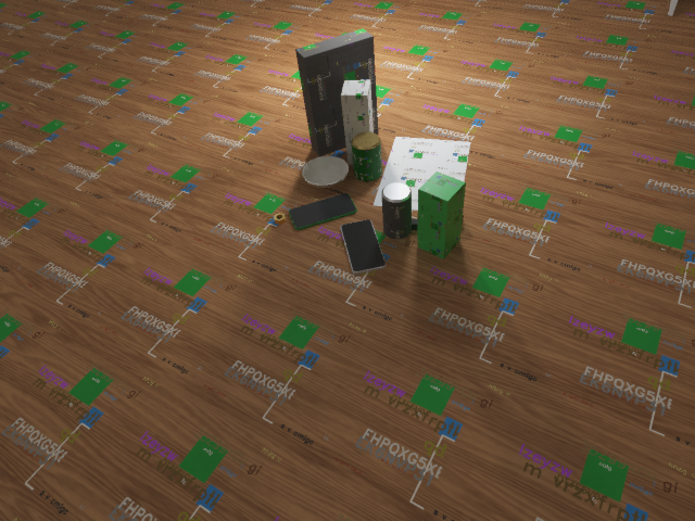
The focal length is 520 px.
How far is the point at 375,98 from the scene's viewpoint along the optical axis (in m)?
1.41

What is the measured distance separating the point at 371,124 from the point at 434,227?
16.11 inches

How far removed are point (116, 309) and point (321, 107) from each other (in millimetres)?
702

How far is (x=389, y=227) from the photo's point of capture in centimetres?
118.7

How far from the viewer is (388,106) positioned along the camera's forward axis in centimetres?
159.5

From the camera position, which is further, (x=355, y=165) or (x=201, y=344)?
(x=355, y=165)

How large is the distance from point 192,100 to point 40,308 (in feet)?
2.85

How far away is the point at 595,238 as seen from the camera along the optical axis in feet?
3.81

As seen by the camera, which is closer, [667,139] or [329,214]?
[329,214]

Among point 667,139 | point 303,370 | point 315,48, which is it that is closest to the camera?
point 303,370

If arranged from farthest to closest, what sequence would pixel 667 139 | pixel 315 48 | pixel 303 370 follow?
pixel 667 139 → pixel 315 48 → pixel 303 370

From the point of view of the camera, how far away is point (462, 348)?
100.0cm

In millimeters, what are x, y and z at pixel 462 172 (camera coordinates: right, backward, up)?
(298, -1355, 231)

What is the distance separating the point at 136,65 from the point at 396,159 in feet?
3.77

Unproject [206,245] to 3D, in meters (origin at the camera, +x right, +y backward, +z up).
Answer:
(-0.339, -1.254, 0.035)

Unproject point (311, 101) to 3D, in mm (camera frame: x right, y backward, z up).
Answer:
(-93, -1326, 405)

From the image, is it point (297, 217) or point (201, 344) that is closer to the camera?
point (201, 344)

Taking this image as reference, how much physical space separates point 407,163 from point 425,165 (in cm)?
4.7

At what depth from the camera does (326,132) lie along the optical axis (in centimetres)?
141.0

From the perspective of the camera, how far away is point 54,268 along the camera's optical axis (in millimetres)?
1248

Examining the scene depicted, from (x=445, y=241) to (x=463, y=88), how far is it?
728mm

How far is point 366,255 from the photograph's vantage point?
1.18m

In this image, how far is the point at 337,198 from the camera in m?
1.32
